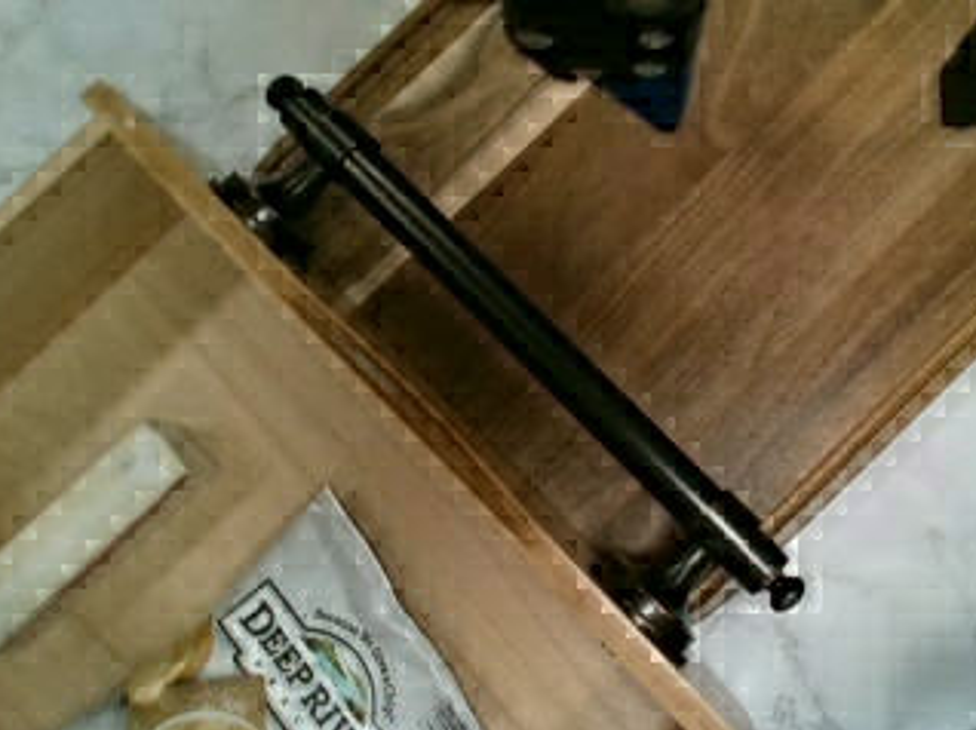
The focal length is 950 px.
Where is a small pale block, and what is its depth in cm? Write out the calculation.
Location: (69, 538)
Edges: (39, 515), (88, 566)
Span in the image = √((88 − 39)² + (566 − 515)²) = 71 px
Actual span ≈ 2.9 cm
Depth = focal length × actual span / span in the image = 950 × 2.9 / 71 = 38.8 cm
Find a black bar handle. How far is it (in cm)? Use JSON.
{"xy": [532, 348], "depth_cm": 37.9}
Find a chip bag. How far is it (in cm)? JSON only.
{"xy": [323, 651], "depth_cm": 39.5}
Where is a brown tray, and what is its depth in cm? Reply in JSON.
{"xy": [821, 277], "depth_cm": 45.0}
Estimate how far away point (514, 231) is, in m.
0.458
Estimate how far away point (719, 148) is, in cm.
46.0
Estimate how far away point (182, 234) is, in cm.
44.0
